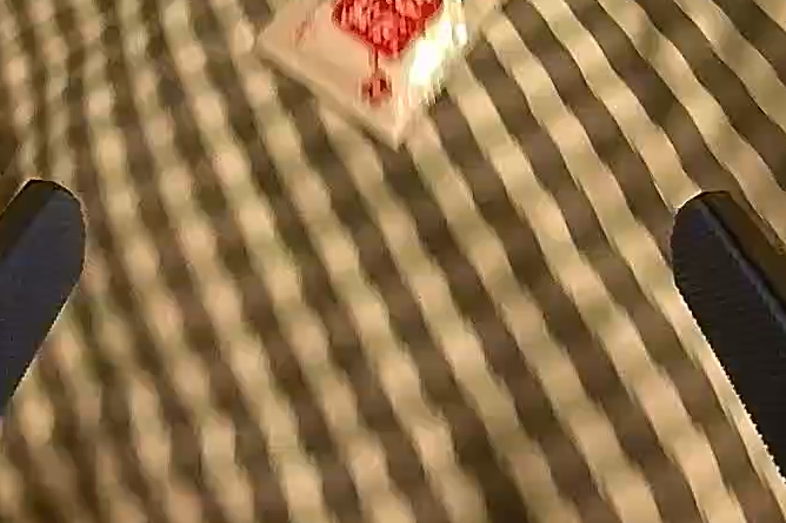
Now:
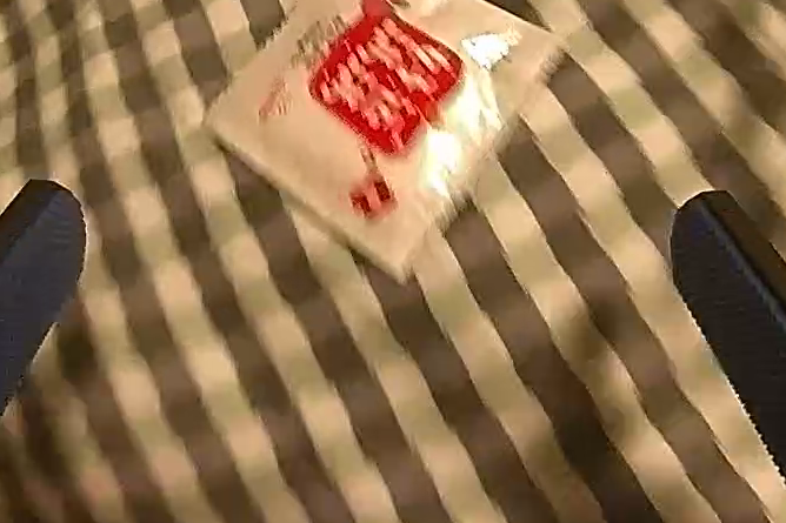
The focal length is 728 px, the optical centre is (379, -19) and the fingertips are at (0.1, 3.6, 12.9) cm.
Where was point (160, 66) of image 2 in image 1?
[221, 8]
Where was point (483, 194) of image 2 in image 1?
[455, 87]
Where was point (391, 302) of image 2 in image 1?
[387, 165]
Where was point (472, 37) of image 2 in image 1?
out of view
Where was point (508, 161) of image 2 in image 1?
[473, 63]
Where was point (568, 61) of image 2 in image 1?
out of view
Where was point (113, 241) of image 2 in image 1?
[183, 133]
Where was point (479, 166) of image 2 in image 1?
[452, 66]
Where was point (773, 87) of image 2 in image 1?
[671, 11]
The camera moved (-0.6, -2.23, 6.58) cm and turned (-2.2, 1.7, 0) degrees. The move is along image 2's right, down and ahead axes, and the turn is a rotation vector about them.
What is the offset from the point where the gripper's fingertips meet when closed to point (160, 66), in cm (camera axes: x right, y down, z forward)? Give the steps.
Same point in image 1: (221, 8)
Lens distortion: small
Without the rotation = (221, 8) rotated by (2.2, -1.7, 0) degrees = (198, -20)
Parallax in y = -20 - 66 = -86 px
Pixels from centre = -20 - (-19) = -1 px
Depth = (focal length · move down - pixels from centre · move ahead) / parallax = (728 · (-2.23) - (-1) · 6.58) / (-86) = (-1623.44 - (-6.58)) / (-86) = -1616.86 / (-86) = 18.8 cm
Right of the camera ≈ -5.8 cm
Down from the camera ≈ 2.3 cm
Offset = (right, down, depth) - fingertips = (-5.8, 2.3, 18.8) - (0.1, 3.6, 12.9) = (-5.9, -1.3, 5.9) cm
Is that point where the fingertips would close? no
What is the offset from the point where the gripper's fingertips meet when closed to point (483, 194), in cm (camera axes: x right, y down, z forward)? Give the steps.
Same point in image 1: (455, 87)
Lens distortion: small
Without the rotation = (455, 87) rotated by (2.2, -1.7, 0) degrees = (433, 58)
Parallax in y = 58 - 194 = -136 px
Pixels from centre = 58 - (-19) = 77 px
Depth = (focal length · move down - pixels from centre · move ahead) / parallax = (728 · (-2.23) - 77 · 6.58) / (-136) = (-1623.44 - 506.66) / (-136) = -2130.1 / (-136) = 15.7 cm
Right of the camera ≈ 2.3 cm
Down from the camera ≈ 4.8 cm
Offset = (right, down, depth) - fingertips = (2.3, 4.8, 15.7) - (0.1, 3.6, 12.9) = (2.2, 1.2, 2.8) cm
Is that point where the fingertips would close? no
